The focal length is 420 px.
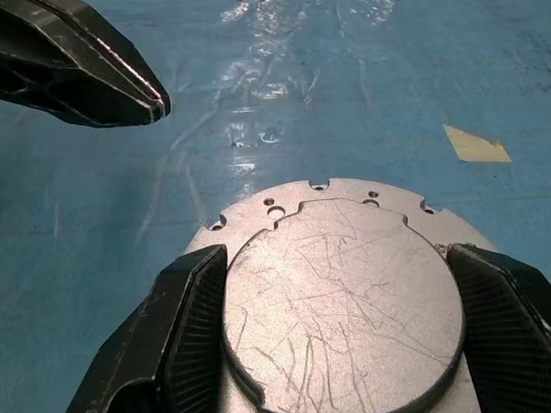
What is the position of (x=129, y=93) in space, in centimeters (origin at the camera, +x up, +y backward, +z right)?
(2.9, -10.9, -3.8)

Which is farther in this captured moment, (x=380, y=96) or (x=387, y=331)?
(x=380, y=96)

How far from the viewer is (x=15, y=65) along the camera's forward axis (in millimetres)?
110

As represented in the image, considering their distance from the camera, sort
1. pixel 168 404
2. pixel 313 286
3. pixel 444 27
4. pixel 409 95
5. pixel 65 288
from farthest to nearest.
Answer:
pixel 444 27 > pixel 409 95 > pixel 65 288 > pixel 313 286 > pixel 168 404

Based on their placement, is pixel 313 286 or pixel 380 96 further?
pixel 380 96

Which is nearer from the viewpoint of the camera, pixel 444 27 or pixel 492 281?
pixel 492 281

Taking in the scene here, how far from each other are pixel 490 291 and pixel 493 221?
0.11 m

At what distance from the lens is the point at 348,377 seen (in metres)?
0.08

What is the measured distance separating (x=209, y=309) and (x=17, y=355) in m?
0.10

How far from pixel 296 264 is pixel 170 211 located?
104 millimetres

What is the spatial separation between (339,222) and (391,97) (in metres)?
0.16

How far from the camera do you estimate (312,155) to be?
0.685ft

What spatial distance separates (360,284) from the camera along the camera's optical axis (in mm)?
91

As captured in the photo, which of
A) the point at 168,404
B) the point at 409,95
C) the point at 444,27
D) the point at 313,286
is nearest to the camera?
the point at 168,404

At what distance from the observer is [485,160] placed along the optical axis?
8.02 inches

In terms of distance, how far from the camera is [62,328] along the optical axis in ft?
0.48

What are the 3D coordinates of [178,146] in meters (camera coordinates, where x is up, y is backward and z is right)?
(0.030, -0.214, -0.049)

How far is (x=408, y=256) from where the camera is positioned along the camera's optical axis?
3.77 inches

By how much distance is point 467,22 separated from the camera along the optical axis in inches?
12.00

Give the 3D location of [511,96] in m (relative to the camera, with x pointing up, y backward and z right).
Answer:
(0.065, -0.241, 0.139)

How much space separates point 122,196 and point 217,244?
0.349ft

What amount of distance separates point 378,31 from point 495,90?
3.74 inches

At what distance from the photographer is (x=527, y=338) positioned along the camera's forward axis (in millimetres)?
67
